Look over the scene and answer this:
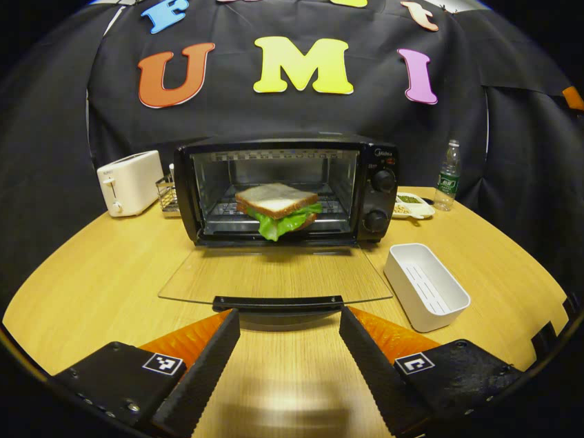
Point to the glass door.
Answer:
[274, 274]

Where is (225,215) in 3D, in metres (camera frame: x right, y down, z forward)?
(-0.120, -0.007, 0.386)

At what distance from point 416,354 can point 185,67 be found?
0.912 metres

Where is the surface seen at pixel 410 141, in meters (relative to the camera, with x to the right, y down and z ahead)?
(0.438, -0.324, 0.681)

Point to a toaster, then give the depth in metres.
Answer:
[129, 182], 0.426 metres

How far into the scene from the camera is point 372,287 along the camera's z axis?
0.904 ft

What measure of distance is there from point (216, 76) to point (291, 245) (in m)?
0.666

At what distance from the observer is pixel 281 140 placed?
27.4 cm

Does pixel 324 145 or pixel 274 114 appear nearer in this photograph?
pixel 324 145

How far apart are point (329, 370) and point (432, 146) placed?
88.2 centimetres

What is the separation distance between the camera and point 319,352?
0.623 ft

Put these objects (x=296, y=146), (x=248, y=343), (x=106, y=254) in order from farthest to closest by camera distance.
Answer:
(x=106, y=254)
(x=296, y=146)
(x=248, y=343)

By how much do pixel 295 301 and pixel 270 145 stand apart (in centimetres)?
21.7

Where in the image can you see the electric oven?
[286, 144]

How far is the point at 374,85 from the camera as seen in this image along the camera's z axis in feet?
1.939

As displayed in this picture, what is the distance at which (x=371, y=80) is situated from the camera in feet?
1.914

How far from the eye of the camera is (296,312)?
0.692ft

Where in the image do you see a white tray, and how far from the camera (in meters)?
(426, 285), 0.252 meters

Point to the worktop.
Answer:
(95,290)

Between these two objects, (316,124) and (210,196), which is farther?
(316,124)

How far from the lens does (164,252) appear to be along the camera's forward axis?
1.153 feet

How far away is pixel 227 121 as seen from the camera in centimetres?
61.9
